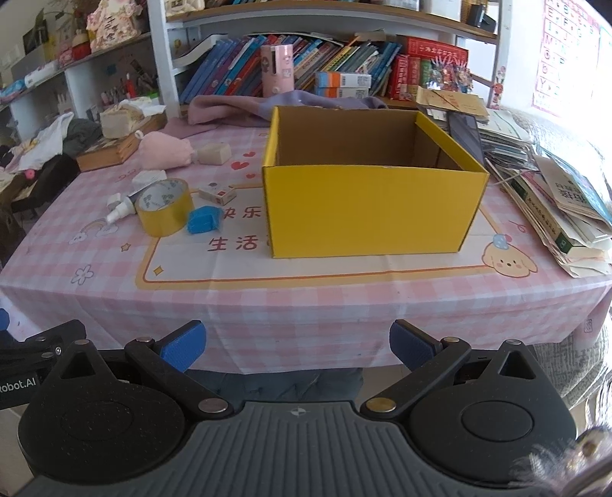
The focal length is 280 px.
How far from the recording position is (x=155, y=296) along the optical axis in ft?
0.970

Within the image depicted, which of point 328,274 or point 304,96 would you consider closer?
point 328,274

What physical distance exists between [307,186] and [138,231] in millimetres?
272

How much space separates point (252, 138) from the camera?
0.599 metres

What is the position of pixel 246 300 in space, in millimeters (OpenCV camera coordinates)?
(-52, 47, 293)

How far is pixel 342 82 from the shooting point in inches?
25.92

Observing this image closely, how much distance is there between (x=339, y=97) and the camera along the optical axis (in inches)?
27.29

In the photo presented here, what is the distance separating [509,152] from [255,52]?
71.7 centimetres

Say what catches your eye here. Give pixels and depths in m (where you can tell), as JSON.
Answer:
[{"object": "pink plush pouch", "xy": [164, 150], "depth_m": 0.457}, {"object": "beige block", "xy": [214, 154], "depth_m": 0.497}, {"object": "small spray bottle", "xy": [120, 208], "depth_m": 0.383}, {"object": "small white-red carton", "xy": [217, 192], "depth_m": 0.412}, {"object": "open yellow cardboard box", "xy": [367, 214], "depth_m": 0.289}, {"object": "yellow tape roll", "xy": [163, 208]}]

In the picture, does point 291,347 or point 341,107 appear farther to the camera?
point 341,107

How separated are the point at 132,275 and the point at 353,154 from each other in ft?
1.274

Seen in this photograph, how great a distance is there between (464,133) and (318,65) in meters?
0.444

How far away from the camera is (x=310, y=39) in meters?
0.622

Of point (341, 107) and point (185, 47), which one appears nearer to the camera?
point (341, 107)

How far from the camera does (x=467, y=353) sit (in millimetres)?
74

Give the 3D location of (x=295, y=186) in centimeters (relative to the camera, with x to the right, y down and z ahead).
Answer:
(-0.1, -6.4, 26.3)

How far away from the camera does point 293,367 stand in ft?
1.270

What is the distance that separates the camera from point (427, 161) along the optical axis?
0.392 m
